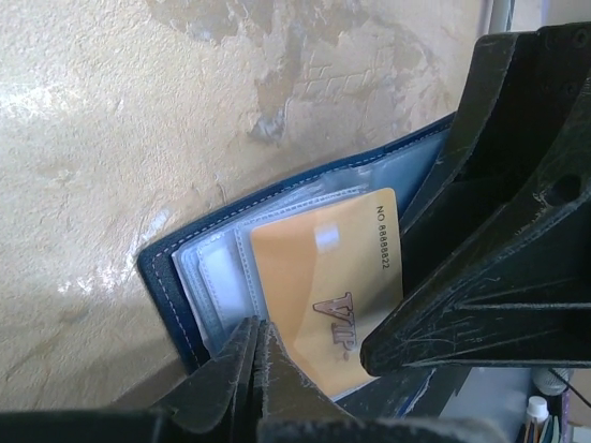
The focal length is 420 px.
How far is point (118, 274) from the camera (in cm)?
12.2
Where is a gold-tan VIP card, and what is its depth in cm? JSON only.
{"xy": [329, 263], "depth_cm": 14.8}
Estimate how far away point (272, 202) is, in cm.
14.7
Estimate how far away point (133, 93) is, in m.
0.120
